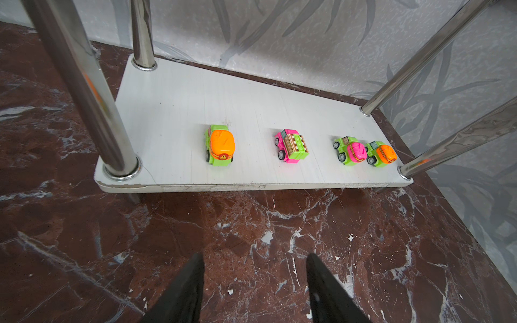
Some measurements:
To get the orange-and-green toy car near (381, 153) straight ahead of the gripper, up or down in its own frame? Down
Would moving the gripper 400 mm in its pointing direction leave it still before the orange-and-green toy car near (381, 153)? No
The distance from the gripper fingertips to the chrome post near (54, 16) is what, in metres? Roughly 0.134 m
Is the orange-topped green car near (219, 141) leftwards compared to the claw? Yes
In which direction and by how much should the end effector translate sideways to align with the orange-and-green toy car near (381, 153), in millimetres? Right 218 mm
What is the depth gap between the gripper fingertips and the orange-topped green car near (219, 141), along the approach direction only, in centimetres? Roughly 11.7 cm
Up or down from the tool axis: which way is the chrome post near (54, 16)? Up
